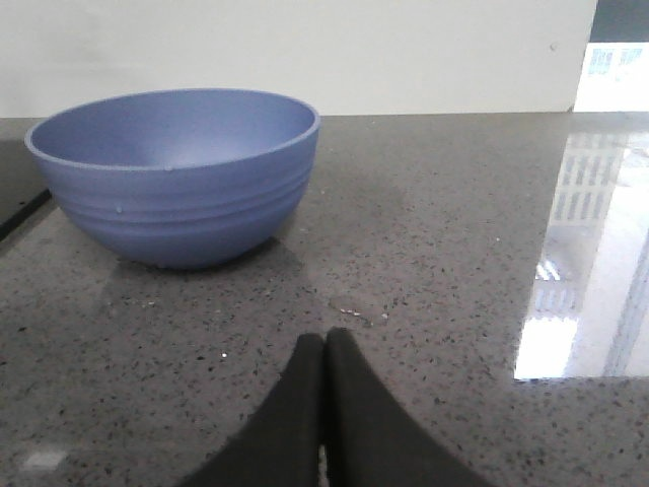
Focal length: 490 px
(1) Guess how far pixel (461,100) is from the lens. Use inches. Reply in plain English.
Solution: The depth of pixel (461,100) is 22.1 inches.
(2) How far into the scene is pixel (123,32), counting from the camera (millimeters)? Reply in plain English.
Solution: Pixel (123,32) lies at roughly 512 millimeters from the camera.
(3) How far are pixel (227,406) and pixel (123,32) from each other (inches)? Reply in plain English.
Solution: The Euclidean distance from pixel (227,406) to pixel (123,32) measures 17.9 inches.
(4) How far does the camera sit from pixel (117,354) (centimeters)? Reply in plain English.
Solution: Pixel (117,354) is at a depth of 21.6 centimeters.
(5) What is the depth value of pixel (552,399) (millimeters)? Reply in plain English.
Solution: Relative to the camera, pixel (552,399) sits at a depth of 192 millimeters.
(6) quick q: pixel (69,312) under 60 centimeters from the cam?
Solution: yes
